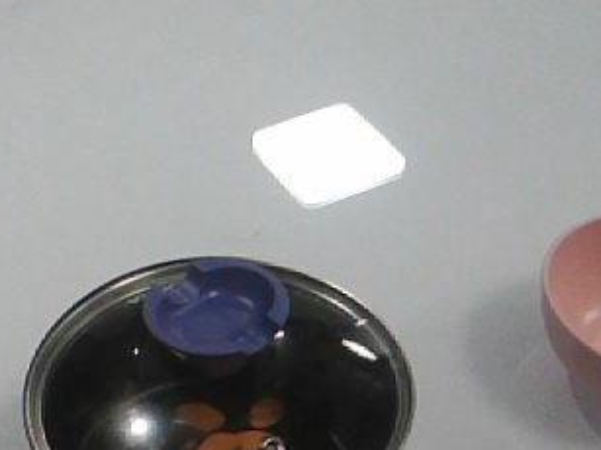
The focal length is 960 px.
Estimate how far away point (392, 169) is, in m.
0.672
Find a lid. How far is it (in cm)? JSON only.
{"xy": [249, 429], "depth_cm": 50.1}
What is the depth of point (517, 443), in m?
0.501
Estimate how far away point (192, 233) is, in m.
0.633
